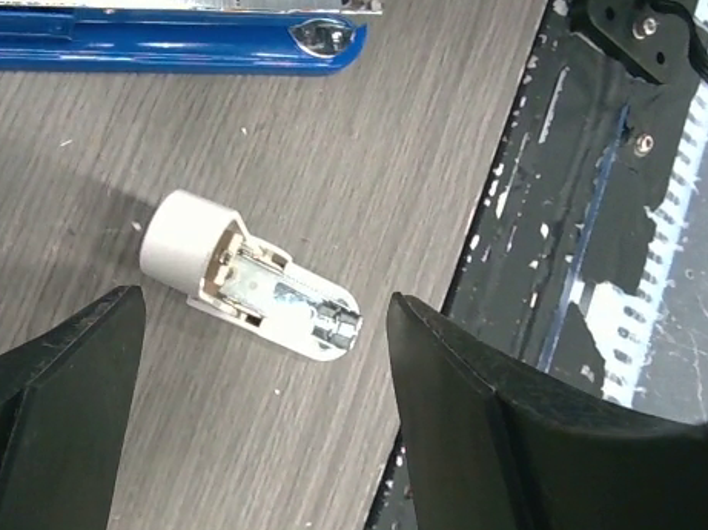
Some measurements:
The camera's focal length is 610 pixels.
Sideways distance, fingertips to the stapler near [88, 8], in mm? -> 46 millimeters to the left
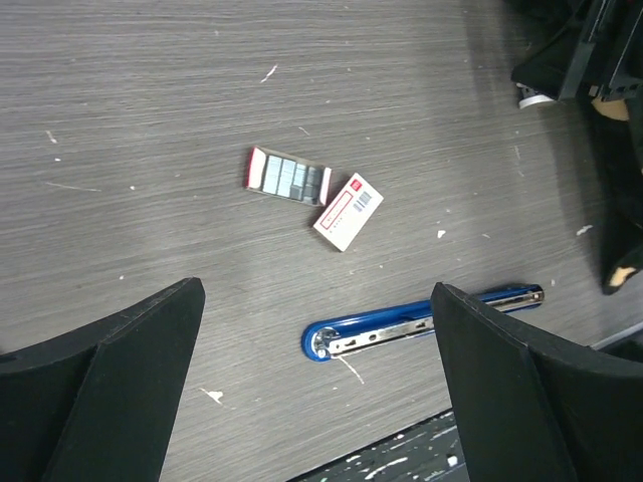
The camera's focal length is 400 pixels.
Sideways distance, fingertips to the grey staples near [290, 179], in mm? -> 27 millimeters to the left
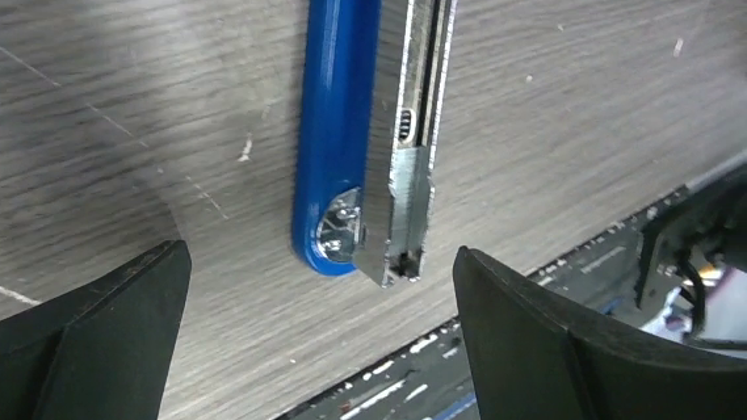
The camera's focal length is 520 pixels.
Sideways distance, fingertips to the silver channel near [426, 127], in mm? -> 30 millimeters to the right
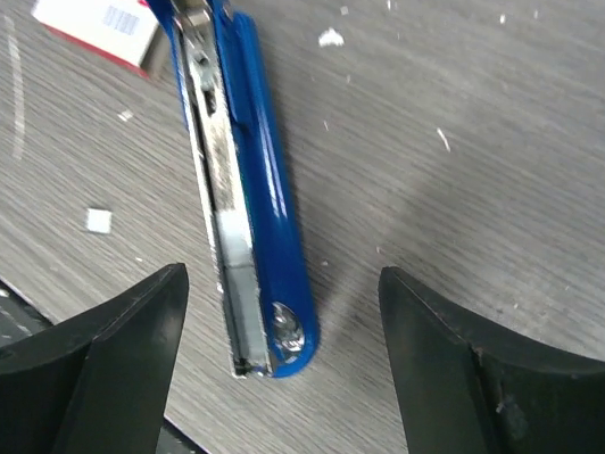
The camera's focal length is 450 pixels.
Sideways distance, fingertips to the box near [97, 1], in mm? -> 87 millimeters to the left
